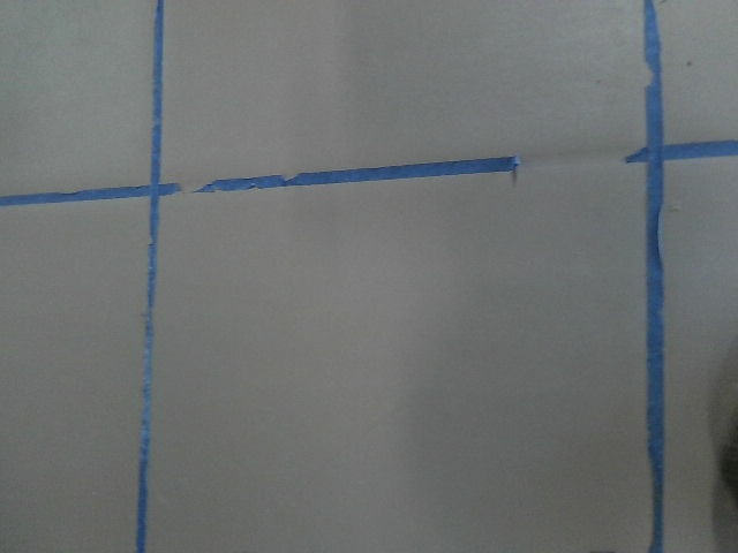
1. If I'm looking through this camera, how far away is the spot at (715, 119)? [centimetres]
It's 33.8 cm away.
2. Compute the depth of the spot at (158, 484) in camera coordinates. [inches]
Maybe 17.9 in.
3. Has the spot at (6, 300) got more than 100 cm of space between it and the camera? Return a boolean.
false
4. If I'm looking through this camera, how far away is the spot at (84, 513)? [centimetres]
That's 47.6 cm.
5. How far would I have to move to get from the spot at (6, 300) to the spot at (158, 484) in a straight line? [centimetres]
Straight line: 24.2 cm.
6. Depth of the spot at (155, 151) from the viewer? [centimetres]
It's roughly 47.2 cm from the lens.
